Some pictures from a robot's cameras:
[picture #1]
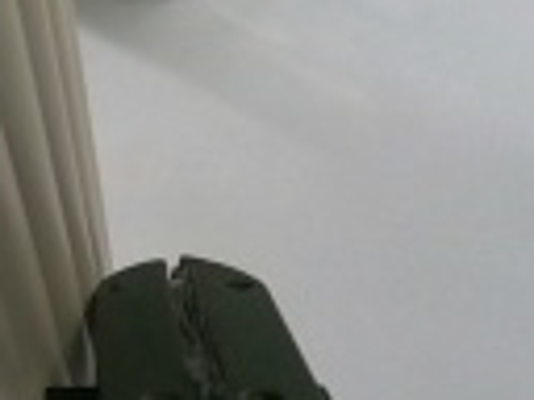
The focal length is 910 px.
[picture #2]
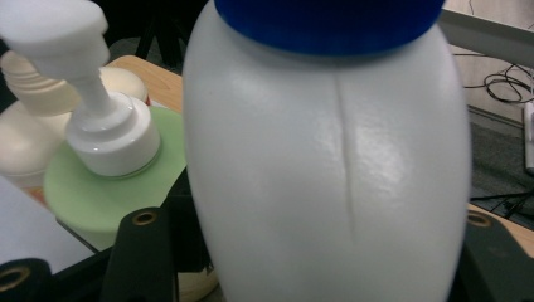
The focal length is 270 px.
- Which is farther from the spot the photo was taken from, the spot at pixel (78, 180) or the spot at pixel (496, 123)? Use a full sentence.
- Between the spot at pixel (496, 123) and the spot at pixel (78, 180), the one that lies farther from the camera is the spot at pixel (496, 123).
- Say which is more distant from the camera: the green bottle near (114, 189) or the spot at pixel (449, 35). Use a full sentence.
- Measured from the camera, the farther of the green bottle near (114, 189) and the spot at pixel (449, 35) is the spot at pixel (449, 35).
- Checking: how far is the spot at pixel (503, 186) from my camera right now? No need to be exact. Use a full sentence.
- The distance from the camera to the spot at pixel (503, 186) is 110 centimeters.
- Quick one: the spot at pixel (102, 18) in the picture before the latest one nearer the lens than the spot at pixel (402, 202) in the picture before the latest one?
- no
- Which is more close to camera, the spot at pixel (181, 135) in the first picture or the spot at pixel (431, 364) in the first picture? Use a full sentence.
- Between the spot at pixel (181, 135) in the first picture and the spot at pixel (431, 364) in the first picture, the one closer to the camera is the spot at pixel (431, 364) in the first picture.
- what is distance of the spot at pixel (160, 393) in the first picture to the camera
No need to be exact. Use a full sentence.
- Looking through the camera, the spot at pixel (160, 393) in the first picture is about 8 centimeters away.
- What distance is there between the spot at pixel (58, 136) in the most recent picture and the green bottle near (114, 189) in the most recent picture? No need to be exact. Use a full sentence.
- The actual distance between the spot at pixel (58, 136) in the most recent picture and the green bottle near (114, 189) in the most recent picture is close to 6 centimeters.
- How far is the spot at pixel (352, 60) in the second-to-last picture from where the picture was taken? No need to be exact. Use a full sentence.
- The distance from the camera to the spot at pixel (352, 60) in the second-to-last picture is 20 centimeters.
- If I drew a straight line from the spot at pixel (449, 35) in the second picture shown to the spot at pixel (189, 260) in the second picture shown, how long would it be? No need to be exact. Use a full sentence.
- From the spot at pixel (449, 35) in the second picture shown to the spot at pixel (189, 260) in the second picture shown it is 165 centimeters.
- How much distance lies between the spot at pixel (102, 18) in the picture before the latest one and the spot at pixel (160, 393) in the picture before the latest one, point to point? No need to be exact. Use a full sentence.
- In the real scene, the spot at pixel (102, 18) in the picture before the latest one and the spot at pixel (160, 393) in the picture before the latest one are separated by 15 centimeters, point to point.
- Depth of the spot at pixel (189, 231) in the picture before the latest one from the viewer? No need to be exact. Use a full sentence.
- Relative to the camera, the spot at pixel (189, 231) in the picture before the latest one sits at a depth of 18 centimeters.
